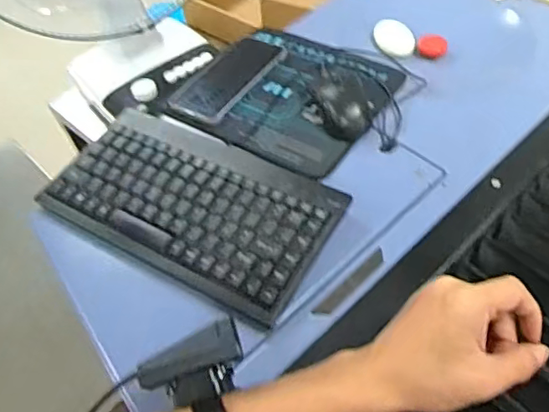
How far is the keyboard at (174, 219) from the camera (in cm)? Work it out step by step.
Edge pixels: (82, 149), (308, 271)
Real size ≈ 25.5 cm
Size in the image = √((308 − 82)² + (271 − 149)²) = 257 px
Focal length ≈ 560 px
Distance = focal length × real size / size in the image = 560 × 25.5 / 257 = 55.6 cm
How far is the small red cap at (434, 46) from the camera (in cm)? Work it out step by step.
Edge pixels: (416, 47), (448, 47)
Real size ≈ 4.4 cm
Size in the image = 448 − 416 = 32 px
Distance = focal length × real size / size in the image = 560 × 4.4 / 32 = 77.0 cm
